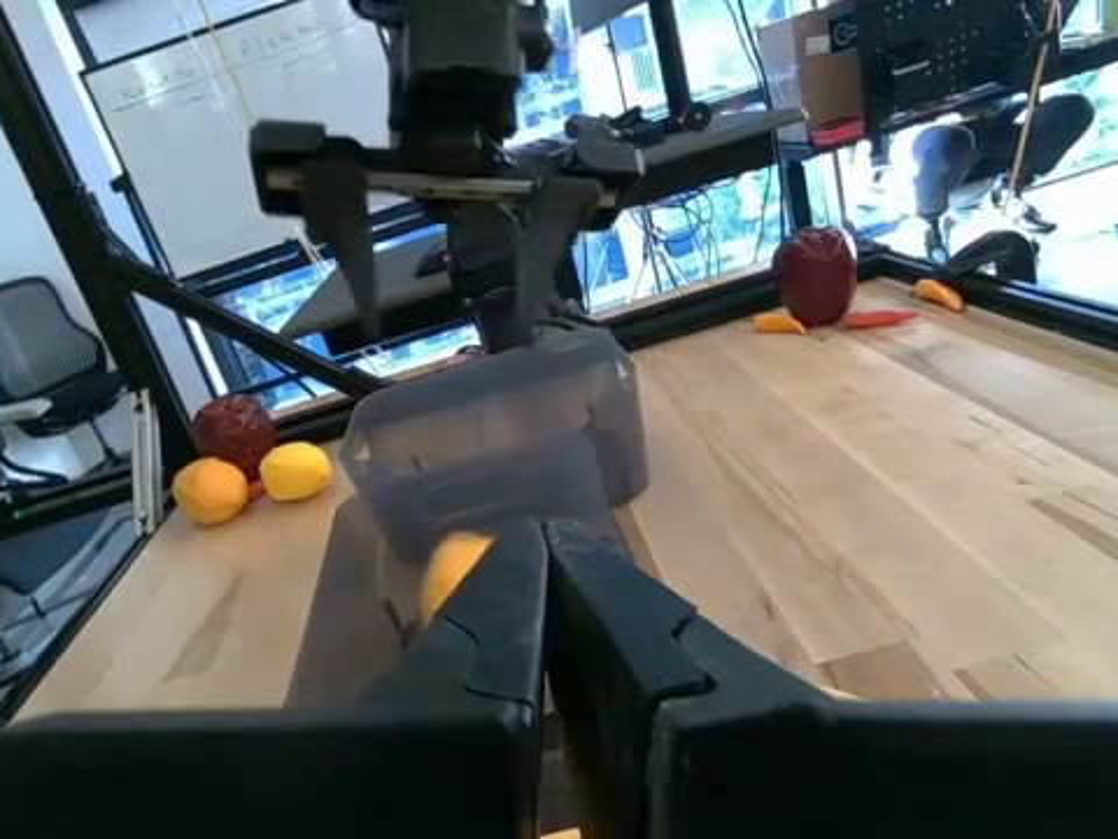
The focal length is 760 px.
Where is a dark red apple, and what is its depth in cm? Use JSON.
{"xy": [816, 269], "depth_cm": 64.5}
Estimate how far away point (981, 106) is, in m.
2.238
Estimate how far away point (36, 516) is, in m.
0.801
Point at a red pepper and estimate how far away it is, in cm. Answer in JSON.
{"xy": [893, 315], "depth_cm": 61.8}
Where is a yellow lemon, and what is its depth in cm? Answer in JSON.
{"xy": [292, 467], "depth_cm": 63.6}
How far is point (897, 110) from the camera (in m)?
2.187
